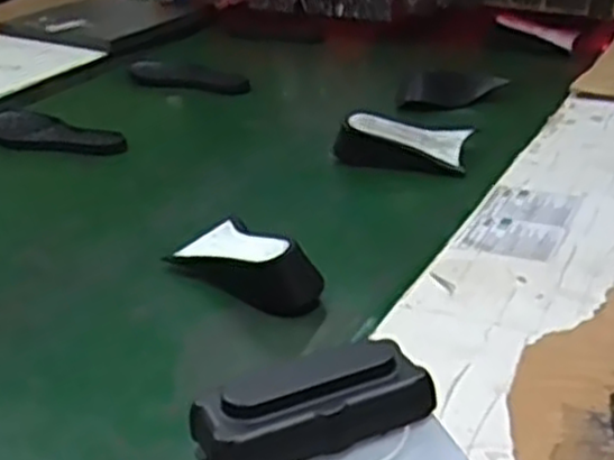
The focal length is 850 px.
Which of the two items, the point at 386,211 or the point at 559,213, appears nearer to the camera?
the point at 559,213

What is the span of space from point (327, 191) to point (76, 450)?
1.471ft

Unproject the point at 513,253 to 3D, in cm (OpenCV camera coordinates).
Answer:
(18.1, 2.0, 74.6)

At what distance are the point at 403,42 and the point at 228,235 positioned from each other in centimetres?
75.9

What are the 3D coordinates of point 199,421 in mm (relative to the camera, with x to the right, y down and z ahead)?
(-49, 87, 387)

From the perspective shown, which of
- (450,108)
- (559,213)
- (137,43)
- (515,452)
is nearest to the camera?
(515,452)

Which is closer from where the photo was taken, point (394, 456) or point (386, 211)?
point (394, 456)

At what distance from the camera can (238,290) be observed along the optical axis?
0.73 metres

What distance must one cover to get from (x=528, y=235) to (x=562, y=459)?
0.31 metres

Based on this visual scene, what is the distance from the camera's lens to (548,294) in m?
0.68

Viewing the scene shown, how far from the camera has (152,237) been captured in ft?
2.83

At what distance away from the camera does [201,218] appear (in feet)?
2.92

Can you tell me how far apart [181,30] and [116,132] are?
1.633 feet

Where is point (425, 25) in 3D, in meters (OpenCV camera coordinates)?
(0.198, -0.341, 1.416)

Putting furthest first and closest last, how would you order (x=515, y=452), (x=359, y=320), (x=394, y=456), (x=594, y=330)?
(x=359, y=320) → (x=594, y=330) → (x=515, y=452) → (x=394, y=456)

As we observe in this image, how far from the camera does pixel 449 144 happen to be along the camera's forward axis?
961mm

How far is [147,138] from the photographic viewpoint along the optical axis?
3.706 ft

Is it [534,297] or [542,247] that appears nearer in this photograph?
[534,297]

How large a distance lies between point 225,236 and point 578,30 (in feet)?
2.71

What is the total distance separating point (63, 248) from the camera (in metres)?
0.87

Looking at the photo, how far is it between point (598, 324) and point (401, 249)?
24.8 centimetres

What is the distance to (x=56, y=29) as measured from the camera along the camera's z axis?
61.08 inches

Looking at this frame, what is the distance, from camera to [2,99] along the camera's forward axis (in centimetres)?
129.6
